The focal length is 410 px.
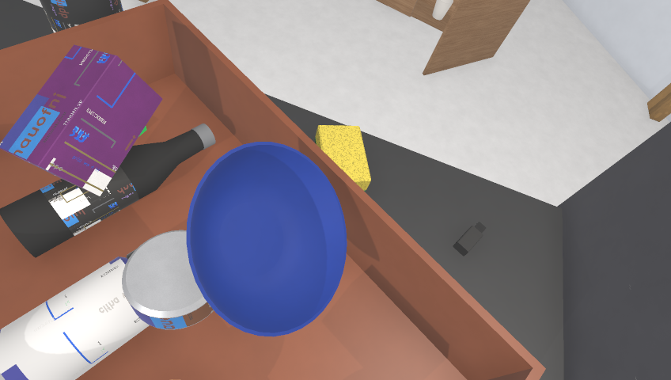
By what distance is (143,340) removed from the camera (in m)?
0.42

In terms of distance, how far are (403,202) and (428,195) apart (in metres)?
0.04

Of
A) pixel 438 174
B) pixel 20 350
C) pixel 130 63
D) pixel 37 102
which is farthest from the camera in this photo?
pixel 438 174

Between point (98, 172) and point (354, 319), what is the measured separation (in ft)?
1.04

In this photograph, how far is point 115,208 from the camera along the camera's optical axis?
0.46 m

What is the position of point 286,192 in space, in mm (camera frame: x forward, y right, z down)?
(415, -50, 3)

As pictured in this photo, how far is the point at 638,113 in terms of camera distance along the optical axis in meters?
2.05

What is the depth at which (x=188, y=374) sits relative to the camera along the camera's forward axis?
0.41 metres

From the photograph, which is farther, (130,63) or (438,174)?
(438,174)

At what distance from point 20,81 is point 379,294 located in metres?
0.48

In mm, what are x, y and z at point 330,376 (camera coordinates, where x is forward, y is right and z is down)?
(441, -6, 200)

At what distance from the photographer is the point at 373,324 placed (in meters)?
0.48

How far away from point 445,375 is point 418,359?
0.04 m

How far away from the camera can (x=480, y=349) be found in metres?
0.41

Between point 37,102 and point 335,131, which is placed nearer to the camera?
point 37,102

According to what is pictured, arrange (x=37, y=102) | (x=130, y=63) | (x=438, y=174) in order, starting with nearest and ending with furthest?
(x=37, y=102) → (x=130, y=63) → (x=438, y=174)

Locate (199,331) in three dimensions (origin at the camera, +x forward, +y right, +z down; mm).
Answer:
(438, -145, 151)

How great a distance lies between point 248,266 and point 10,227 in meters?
0.24

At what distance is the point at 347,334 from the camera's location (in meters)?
0.47

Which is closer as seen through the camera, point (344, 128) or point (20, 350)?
point (20, 350)

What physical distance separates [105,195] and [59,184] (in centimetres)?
4.5

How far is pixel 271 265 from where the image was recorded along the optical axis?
0.40m

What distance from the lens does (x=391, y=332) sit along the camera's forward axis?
480 millimetres
